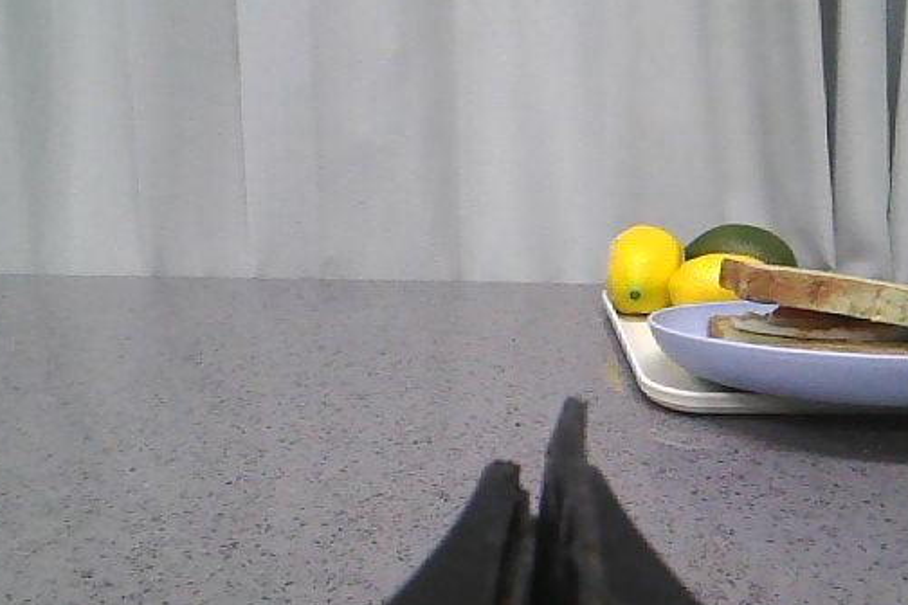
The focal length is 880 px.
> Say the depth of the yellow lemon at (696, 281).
Approximately 25 inches
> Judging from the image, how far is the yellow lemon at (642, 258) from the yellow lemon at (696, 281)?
Approximately 2 inches
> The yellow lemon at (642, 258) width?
Approximately 2 inches
